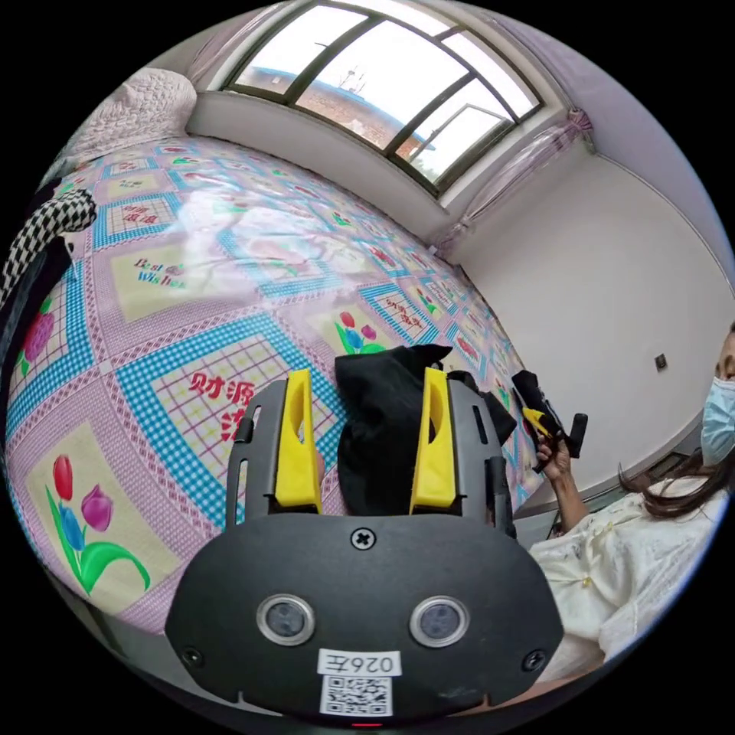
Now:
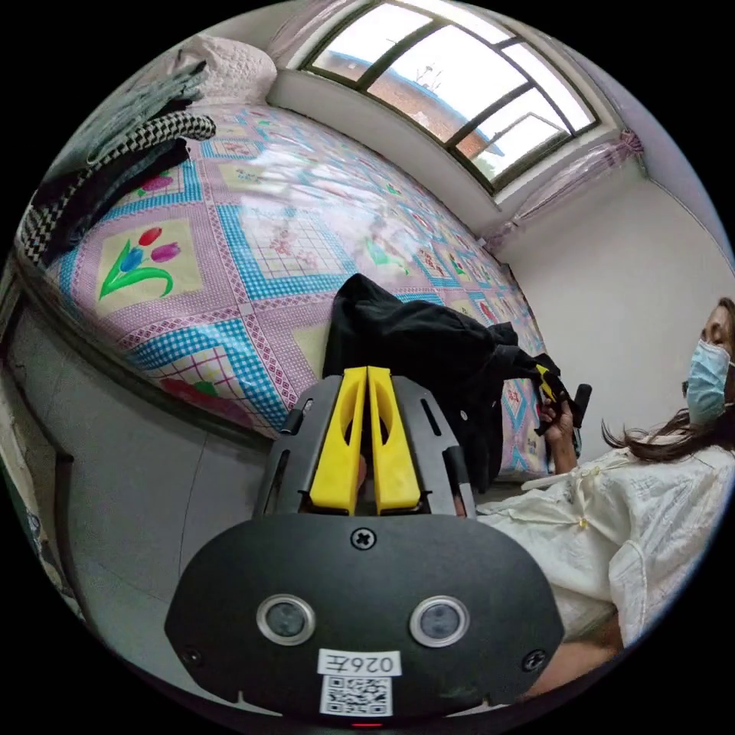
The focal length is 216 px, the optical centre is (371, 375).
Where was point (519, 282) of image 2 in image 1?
[475, 282]
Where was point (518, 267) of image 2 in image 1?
[472, 268]
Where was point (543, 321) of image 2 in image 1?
[508, 321]
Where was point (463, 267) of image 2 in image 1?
[432, 301]
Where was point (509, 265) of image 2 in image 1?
[461, 266]
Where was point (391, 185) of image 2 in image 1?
[336, 213]
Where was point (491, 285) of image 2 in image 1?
[457, 305]
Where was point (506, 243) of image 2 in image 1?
[457, 246]
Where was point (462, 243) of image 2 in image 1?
[419, 262]
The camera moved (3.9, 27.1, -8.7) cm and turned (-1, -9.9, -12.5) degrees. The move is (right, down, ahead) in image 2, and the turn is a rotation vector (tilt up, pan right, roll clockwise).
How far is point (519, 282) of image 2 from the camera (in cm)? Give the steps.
Match in image 1: (475, 282)
Lens distortion: too large to triangulate
Estimated depth ≈ 178.6 cm
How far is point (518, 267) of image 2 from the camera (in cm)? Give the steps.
Match in image 1: (472, 268)
Lens distortion: too large to triangulate
Estimated depth ≈ 180.5 cm
